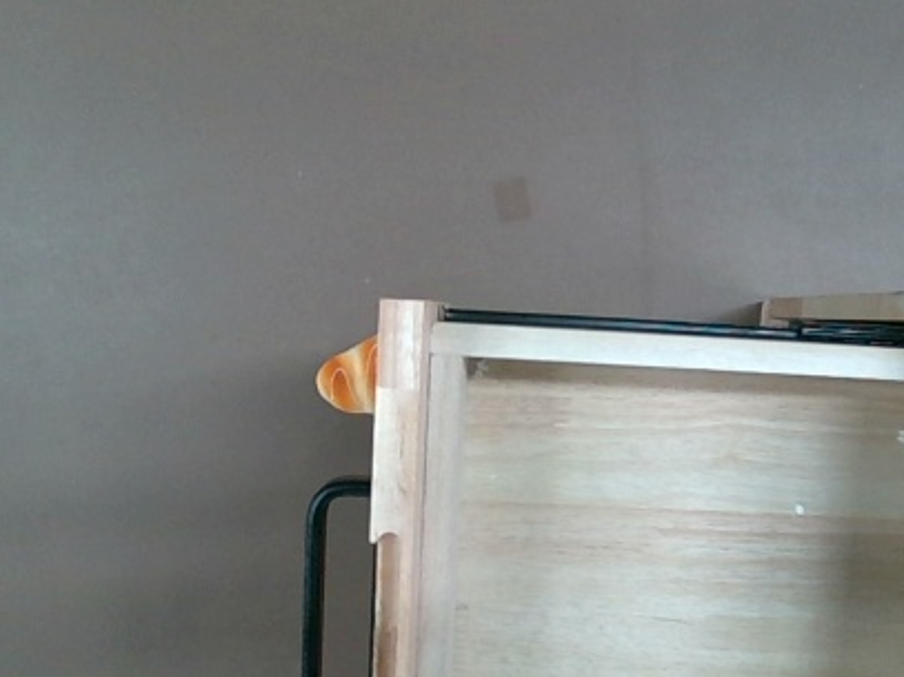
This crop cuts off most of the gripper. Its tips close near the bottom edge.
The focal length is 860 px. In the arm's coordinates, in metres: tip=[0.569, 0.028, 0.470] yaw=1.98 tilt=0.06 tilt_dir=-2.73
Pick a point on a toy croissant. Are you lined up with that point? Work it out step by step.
Toy croissant: pixel (347, 374)
Spot straight below the gripper: (466, 456)
Error right in the image ≈ -0.088 m
Error up in the image ≈ 0.023 m
Image right, in the arm's axes = (cos(yaw), sin(yaw)) = (cos(1.98), sin(1.98)) = (-0.398, 0.917)
Image up, in the arm's axes = (-sin(yaw), cos(yaw)) = (-0.917, -0.398)
Move = error right × image right + error up × image up = -0.088 × (-0.398, 0.917) + 0.023 × (-0.917, -0.398) = (0.014, -0.090) m
Target = tip + move = (0.569, 0.028) + (0.014, -0.090) = (0.583, -0.062) m
Length of the move = √(0.014² + (-0.090)²) = 0.091 m
Lined up (within 0.02 m)? 0.091 ≥ 0.02, so no
